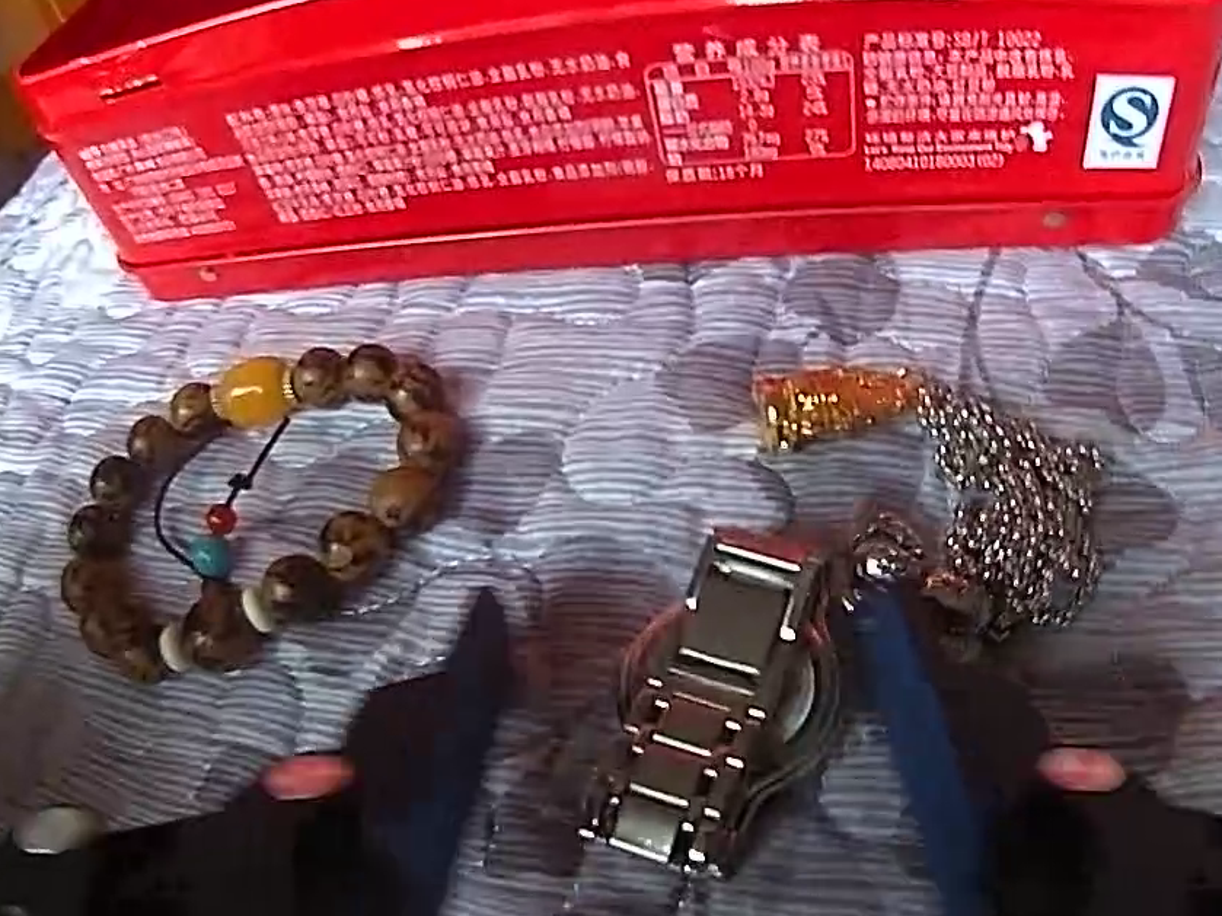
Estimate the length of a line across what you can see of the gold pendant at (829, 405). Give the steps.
True size ≈ 2.9 cm
Endpoints: (758, 414), (930, 393)
Apparent size = √((930 - 758)² + (414 - 393)²) = 173 px
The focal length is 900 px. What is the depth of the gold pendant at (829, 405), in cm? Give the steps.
Distance = focal length × true size / apparent size = 900 × 2.9 / 173 = 15.1 cm
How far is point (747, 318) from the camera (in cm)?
16.3
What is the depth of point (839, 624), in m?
0.124
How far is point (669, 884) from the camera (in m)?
0.103
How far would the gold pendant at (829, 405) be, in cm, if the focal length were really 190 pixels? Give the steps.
Distance = focal length × true size / apparent size = 190 × 2.9 / 173 = 3.2 cm
